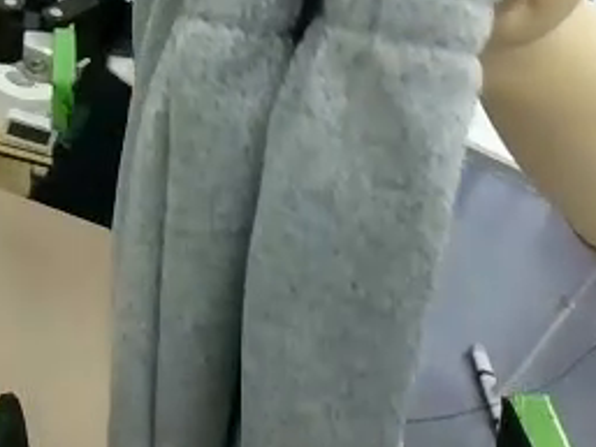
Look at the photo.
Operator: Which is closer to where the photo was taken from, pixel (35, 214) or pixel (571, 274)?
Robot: Pixel (35, 214)
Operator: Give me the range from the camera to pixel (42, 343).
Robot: Around 0.74 m
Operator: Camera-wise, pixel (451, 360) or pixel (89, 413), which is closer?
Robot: Pixel (89, 413)
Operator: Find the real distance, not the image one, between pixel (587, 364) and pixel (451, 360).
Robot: Around 0.72 m
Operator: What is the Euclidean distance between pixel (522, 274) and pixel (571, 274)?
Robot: Around 0.39 m
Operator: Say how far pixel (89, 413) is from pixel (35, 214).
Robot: Around 0.28 m
